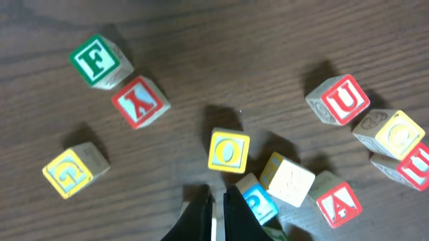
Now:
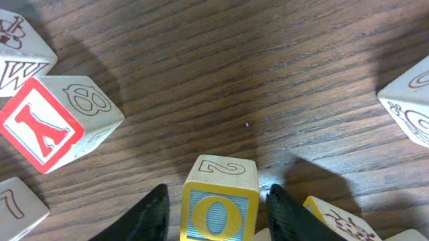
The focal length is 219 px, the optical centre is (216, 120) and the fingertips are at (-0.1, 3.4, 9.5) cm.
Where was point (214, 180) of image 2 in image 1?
[227, 132]
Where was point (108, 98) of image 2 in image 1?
[162, 94]
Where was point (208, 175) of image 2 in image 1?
[223, 130]
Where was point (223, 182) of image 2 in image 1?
[231, 133]
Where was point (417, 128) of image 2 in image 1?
[320, 112]
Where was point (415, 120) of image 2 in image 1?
[318, 108]
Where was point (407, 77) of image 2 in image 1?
[316, 89]
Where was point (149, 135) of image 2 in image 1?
[185, 116]
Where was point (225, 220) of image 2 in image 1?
[232, 153]
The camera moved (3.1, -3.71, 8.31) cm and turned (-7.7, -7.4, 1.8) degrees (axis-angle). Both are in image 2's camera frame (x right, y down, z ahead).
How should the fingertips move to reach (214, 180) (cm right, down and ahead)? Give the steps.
Same point in image 1: (227, 132)
Lens distortion: small
Corrected for the turn = (227, 132) rotated by (7.7, 7.4, -1.8) degrees = (256, 102)
Disparity in y = 102 − 180 = -78 px
Pixels from centre = 102 − 120 = -18 px
Depth = (focal length × move down − pixels from centre × move ahead) / disparity = (219 × (-3.71) − (-18) × 8.31) / (-78) = (-812.49 − (-149.58)) / (-78) = -662.91 / (-78) = 8.5 cm
Right of the camera = (x − centre x) × depth / focal length = (214 − 216) × 8.5 / 219 = -0.1 cm
Down from the camera = (y − centre y) × depth / focal length = (180 − 120) × 8.5 / 219 = 2.3 cm
Offset = (right, down, depth) − fingertips = (-0.1, 2.3, 8.5) − (-0.1, 3.4, 9.5) = (0.0, -1.1, -1.0) cm
Between the fingers? maybe
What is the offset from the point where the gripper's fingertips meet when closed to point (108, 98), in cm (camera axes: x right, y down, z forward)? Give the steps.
Same point in image 1: (162, 94)
Lens distortion: small
Corrected for the turn = (162, 94) rotated by (7.7, 7.4, -1.8) degrees = (189, 66)
Disparity in x = 189 − 108 = 81 px
Pixels from centre = 189 − 216 = -27 px
Depth = (focal length × move right − pixels from centre × move ahead) / disparity = (219 × 3.1 − (-27) × 8.31) / 81 = (678.9 − (-224.37)) / 81 = 903.27 / 81 = 11.2 cm
Right of the camera = (x − centre x) × depth / focal length = (108 − 216) × 11.2 / 219 = -5.5 cm
Down from the camera = (y − centre y) × depth / focal length = (98 − 120) × 11.2 / 219 = -1.1 cm
Offset = (right, down, depth) − fingertips = (-5.5, -1.1, 11.2) − (-0.1, 3.4, 9.5) = (-5.4, -4.5, 1.7) cm
Between the fingers? no
